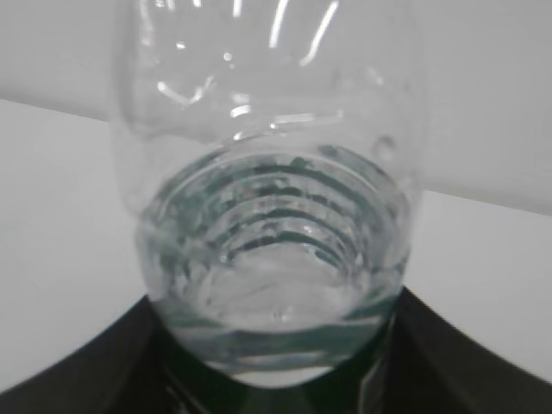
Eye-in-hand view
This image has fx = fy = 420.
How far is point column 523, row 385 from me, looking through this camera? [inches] About 2.6 inches
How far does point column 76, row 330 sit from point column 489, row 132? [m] About 0.338 metres
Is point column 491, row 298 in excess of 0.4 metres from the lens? No
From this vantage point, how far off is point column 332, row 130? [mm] About 327 millimetres
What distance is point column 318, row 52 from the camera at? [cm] About 30.3 centimetres
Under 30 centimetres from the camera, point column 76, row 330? Yes
